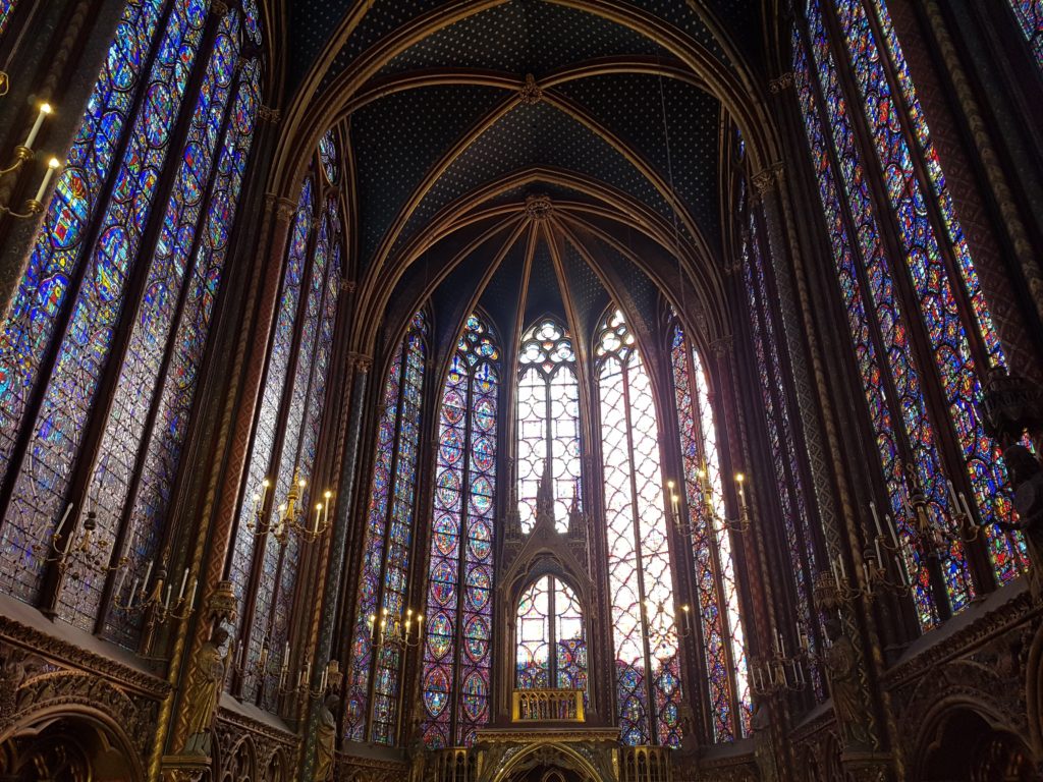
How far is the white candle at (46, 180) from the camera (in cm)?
553.1
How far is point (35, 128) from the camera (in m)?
5.29
